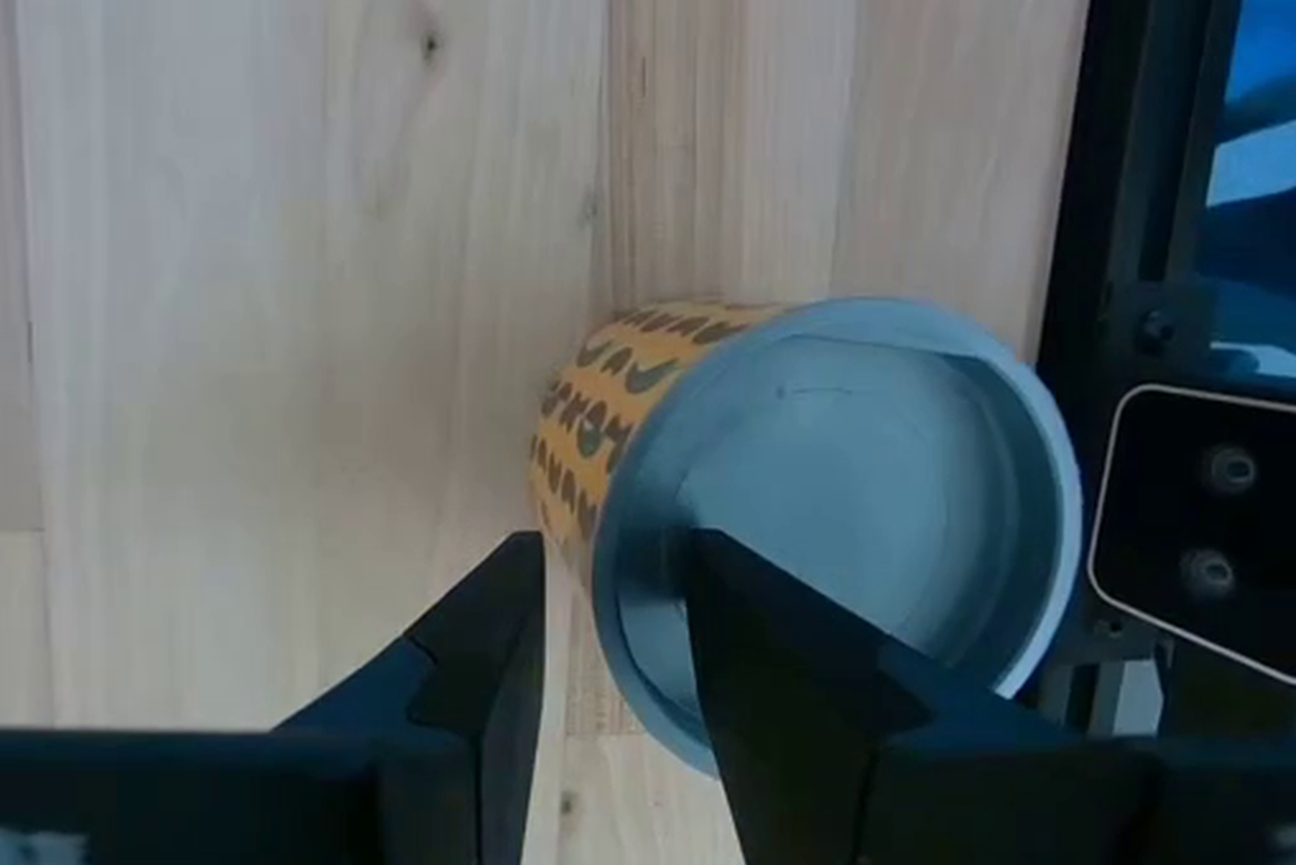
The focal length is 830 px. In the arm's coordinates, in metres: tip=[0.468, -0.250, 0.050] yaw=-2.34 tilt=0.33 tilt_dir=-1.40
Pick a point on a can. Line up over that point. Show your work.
Can: pixel (827, 427)
Going straight down, the gripper lands at: (609, 565)
Gap right in the picture: about 0.028 m
Gap up in the picture: about 0.019 m
Picture right, in the arm's axes = (cos(yaw), sin(yaw)) = (cos(-2.34), sin(-2.34)) = (-0.696, -0.718)
Picture up, in the arm's axes = (-sin(yaw), cos(yaw)) = (0.718, -0.696)
Move = gap right * picture right + gap up * picture up = 0.028 * (-0.696, -0.718) + 0.019 * (0.718, -0.696) = (-0.006, -0.033) m
Target = tip + move = (0.468, -0.250) + (-0.006, -0.033) = (0.462, -0.283) m
Length of the move = sqrt((-0.006)^2 + (-0.033)^2) = 0.034 m
Lined up before the move (within 0.02 m)? 0.034 >= 0.02, so no
